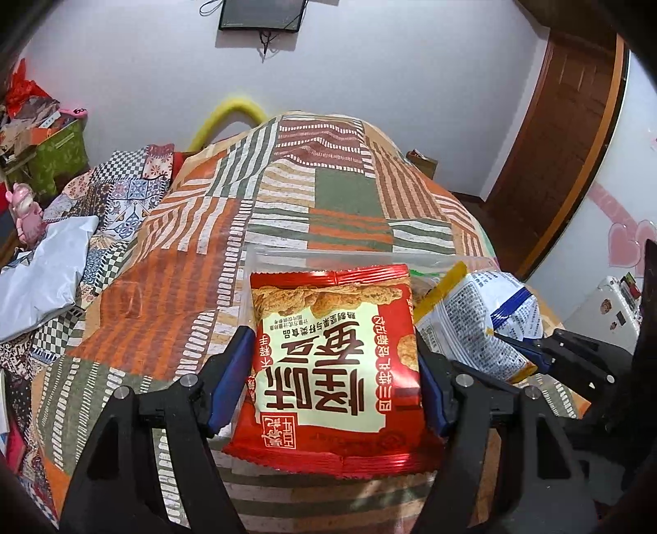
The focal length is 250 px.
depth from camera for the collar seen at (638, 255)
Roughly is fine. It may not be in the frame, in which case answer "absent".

absent

Where in the image can you see a patchwork bedspread? It may not be in the frame, in which case answer "absent".

(329, 197)

nearer the camera? the surface at (499, 318) or the red snack packet seen at (333, 333)
It may not be in the frame, in which case answer "absent".

the red snack packet seen at (333, 333)

